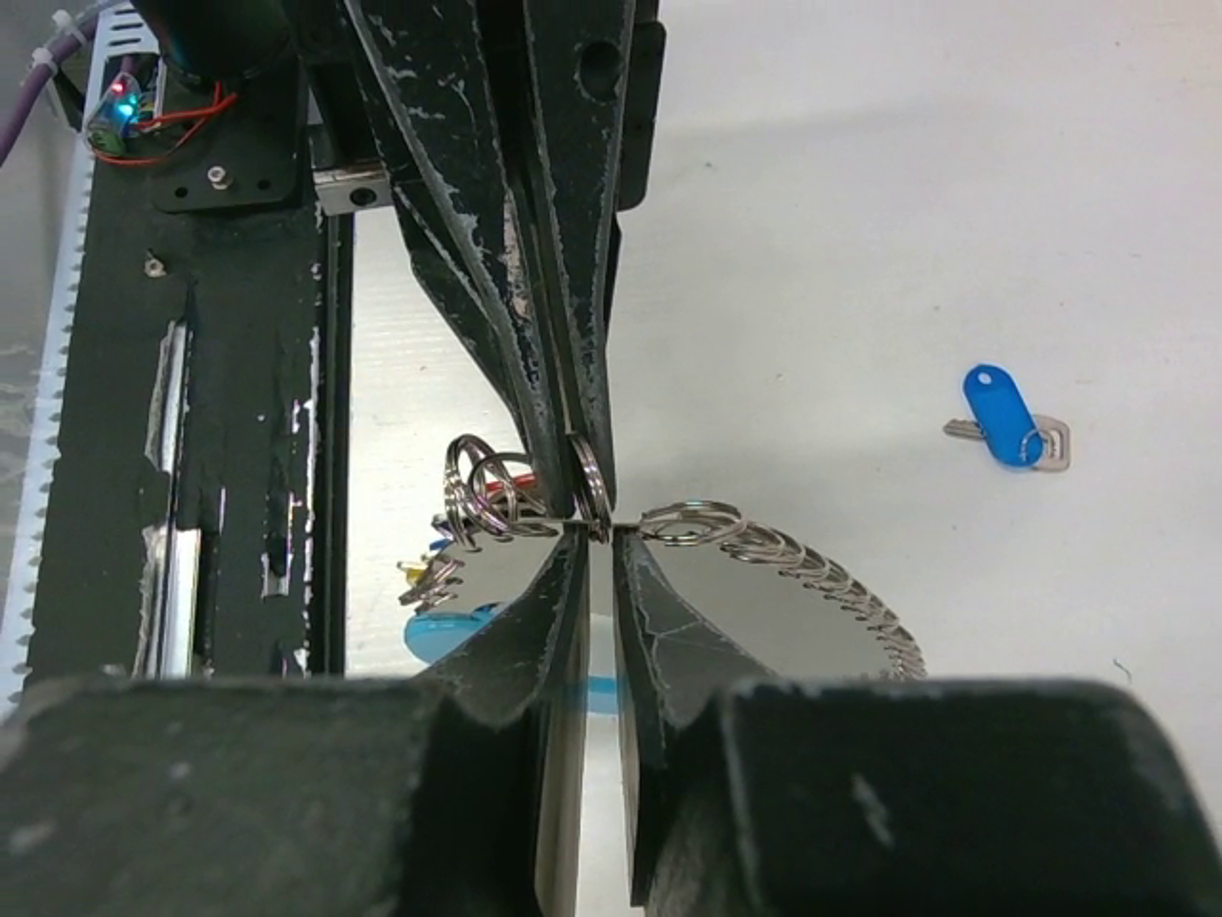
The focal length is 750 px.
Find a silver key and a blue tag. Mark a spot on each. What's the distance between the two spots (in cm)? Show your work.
Silver key: pixel (1054, 430), depth ≈ 31.9 cm
Blue tag: pixel (1012, 434), depth ≈ 31.4 cm
Gap across the image ≈ 2.1 cm
Depth gap = 31.9 − 31.4 = 0.5 cm
Straight-line distance = √(gap across the image² + depth gap²) = √(2.1² + 0.5²) = 2.2 cm
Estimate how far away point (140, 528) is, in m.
0.311
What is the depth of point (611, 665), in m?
0.294
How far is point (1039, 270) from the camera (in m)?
0.343
